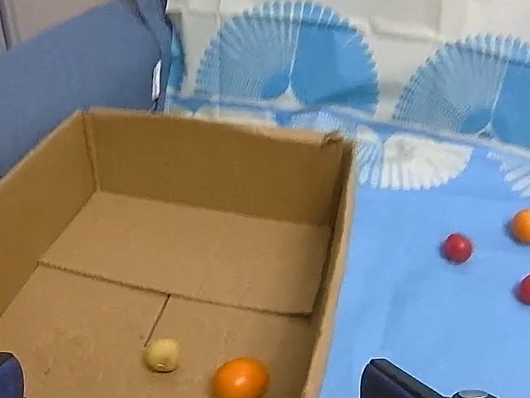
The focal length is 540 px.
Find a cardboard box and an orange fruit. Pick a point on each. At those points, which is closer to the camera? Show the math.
Cardboard box: pixel (135, 228), depth ≈ 55.0 cm
Orange fruit: pixel (239, 380), depth ≈ 36.8 cm
Comparison: 36.8 < 55.0
Answer: orange fruit
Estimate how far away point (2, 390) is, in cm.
11.8
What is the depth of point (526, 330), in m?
0.438
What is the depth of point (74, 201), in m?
0.562
